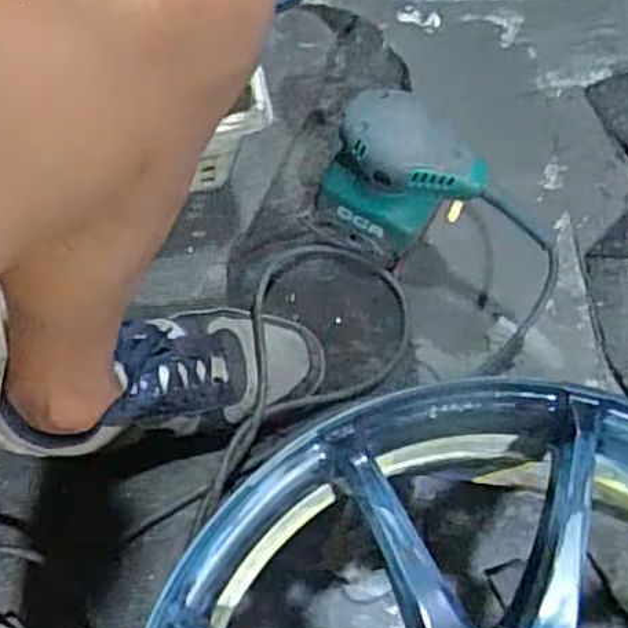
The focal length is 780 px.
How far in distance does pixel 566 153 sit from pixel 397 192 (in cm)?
21.6

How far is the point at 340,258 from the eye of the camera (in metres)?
0.688

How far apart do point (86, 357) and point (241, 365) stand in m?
0.149

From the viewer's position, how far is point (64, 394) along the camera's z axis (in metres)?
0.514

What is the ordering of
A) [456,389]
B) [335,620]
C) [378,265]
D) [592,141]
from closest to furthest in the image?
[456,389]
[335,620]
[378,265]
[592,141]

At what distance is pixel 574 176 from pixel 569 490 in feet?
1.280

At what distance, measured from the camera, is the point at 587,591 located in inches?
24.28

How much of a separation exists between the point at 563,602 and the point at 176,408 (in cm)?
28.7

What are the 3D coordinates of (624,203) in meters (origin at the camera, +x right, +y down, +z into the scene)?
(0.281, -0.100, 0.736)

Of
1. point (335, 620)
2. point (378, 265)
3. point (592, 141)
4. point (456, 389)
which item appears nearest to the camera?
point (456, 389)

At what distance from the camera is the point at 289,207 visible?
700 mm

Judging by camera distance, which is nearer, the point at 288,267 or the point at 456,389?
the point at 456,389

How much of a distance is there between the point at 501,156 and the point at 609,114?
0.383ft

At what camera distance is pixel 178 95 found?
242mm

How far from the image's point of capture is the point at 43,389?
1.656 feet

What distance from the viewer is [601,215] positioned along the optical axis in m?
0.731

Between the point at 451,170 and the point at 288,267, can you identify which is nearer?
the point at 451,170

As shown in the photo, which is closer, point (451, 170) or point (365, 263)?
point (451, 170)

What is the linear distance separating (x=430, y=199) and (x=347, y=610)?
325 millimetres

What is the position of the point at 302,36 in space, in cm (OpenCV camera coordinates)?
(-1.2, -26.9, 76.8)

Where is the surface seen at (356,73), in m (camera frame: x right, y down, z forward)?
(0.039, -0.227, 0.750)

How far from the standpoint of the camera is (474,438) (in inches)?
18.87

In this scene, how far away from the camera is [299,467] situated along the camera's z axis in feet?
1.431
